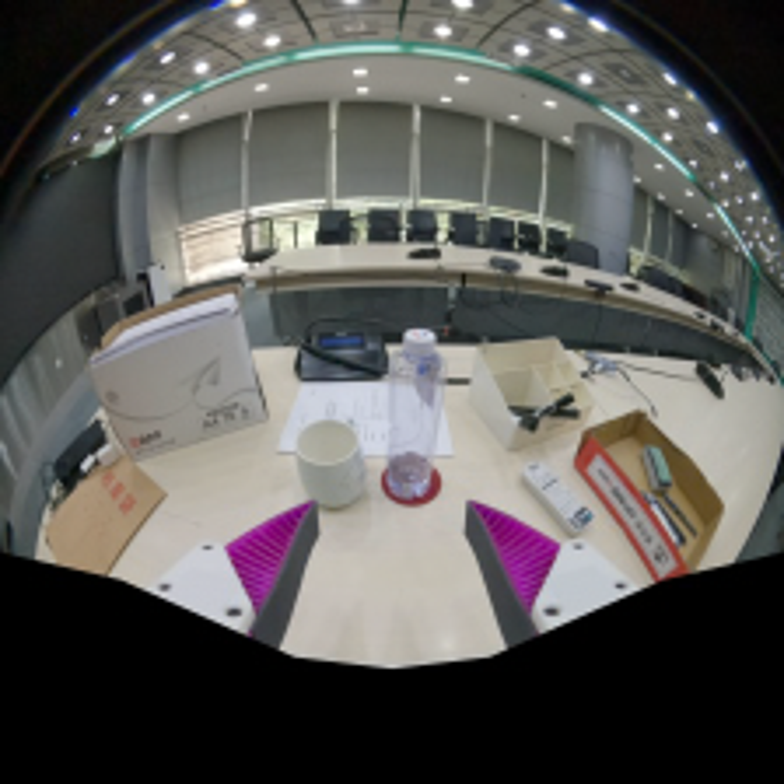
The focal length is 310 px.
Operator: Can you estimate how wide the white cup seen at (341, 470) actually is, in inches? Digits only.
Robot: 3.0
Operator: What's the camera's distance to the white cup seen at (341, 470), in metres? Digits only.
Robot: 0.354
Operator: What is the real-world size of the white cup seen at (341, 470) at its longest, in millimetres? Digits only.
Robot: 113
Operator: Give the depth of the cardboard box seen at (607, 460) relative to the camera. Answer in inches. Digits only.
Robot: 15.4
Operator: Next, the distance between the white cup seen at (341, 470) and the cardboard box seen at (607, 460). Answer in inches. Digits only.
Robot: 16.0
